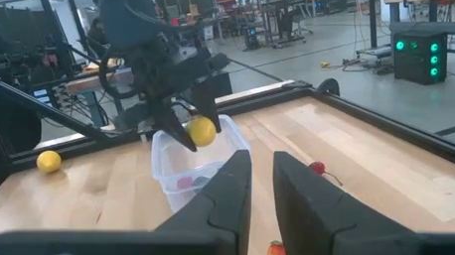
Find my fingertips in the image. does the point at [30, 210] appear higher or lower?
The point at [30, 210] is lower in the image.
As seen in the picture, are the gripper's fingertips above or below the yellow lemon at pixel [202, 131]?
In the picture, the gripper's fingertips are below the yellow lemon at pixel [202, 131].
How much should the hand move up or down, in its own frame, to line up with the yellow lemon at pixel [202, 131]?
Shift 0.123 metres down.
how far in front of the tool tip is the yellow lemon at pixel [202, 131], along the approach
Looks like 0.315 metres.
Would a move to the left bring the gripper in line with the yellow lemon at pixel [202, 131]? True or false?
True.
